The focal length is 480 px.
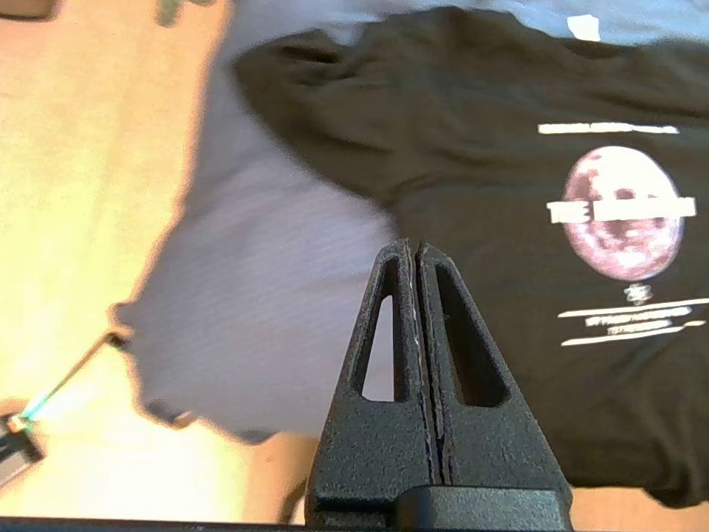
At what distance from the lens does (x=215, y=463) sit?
3.186ft

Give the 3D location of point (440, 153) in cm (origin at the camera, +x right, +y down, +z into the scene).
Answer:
(7.6, -9.8, 41.8)

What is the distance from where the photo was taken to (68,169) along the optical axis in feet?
3.192

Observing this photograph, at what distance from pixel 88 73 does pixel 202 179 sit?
2.476 ft

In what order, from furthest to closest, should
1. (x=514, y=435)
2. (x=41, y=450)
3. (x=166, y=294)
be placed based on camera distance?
(x=41, y=450)
(x=166, y=294)
(x=514, y=435)

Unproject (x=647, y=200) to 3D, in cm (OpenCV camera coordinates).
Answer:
(28.6, -6.4, 45.7)

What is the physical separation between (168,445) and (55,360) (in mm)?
276

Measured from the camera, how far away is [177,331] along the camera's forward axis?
0.415m

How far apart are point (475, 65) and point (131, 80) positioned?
0.828 metres

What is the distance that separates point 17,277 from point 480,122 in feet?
3.073

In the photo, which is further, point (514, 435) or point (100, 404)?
point (100, 404)

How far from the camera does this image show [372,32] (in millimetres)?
408

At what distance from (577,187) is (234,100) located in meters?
0.326

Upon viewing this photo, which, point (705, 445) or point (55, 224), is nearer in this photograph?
point (705, 445)

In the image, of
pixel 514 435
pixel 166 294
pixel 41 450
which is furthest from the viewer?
pixel 41 450

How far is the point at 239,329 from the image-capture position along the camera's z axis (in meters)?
0.408

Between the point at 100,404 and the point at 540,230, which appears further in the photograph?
the point at 100,404

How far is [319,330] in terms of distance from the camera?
410 millimetres

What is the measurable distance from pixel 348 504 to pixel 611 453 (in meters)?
0.452

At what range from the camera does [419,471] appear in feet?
0.234

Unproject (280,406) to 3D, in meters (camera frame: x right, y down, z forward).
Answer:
(-0.065, 0.124, 0.424)

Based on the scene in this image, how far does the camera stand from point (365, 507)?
0.226 ft

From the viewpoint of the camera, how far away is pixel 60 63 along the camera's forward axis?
3.219 ft
